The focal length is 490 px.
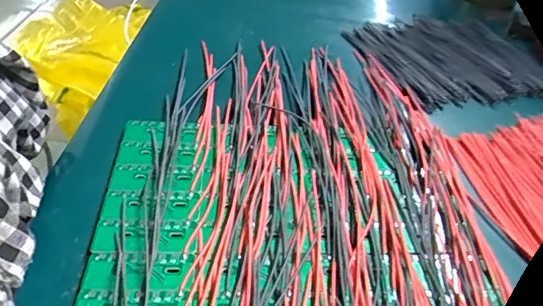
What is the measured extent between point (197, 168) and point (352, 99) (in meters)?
0.12

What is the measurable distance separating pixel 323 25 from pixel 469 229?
0.827 ft

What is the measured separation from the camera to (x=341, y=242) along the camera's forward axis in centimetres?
24.0

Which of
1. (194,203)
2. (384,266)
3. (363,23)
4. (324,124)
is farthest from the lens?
(363,23)

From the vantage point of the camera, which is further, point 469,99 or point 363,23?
point 363,23

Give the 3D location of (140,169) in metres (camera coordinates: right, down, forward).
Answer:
(-0.072, 0.009, 0.272)

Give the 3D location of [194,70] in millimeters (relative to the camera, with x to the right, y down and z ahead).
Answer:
(-58, -62, 369)

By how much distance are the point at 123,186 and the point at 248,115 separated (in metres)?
0.09

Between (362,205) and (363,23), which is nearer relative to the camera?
(362,205)

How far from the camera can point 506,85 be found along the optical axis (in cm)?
35.3

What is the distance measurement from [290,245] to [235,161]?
0.07 meters

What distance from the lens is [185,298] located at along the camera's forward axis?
216 mm

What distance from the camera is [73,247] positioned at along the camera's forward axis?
0.24 meters

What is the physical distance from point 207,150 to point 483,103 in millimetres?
200

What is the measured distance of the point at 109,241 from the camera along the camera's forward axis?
0.771ft

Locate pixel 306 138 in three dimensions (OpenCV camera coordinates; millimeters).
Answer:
(21, -9, 299)

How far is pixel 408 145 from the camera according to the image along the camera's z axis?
0.977ft

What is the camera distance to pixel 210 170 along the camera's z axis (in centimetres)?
27.6

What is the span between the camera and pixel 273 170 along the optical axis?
27.7 cm

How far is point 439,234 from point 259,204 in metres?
0.09

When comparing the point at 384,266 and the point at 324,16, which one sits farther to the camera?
the point at 324,16

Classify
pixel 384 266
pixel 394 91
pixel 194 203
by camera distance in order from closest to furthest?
pixel 384 266, pixel 194 203, pixel 394 91

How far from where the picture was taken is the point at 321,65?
1.207 ft
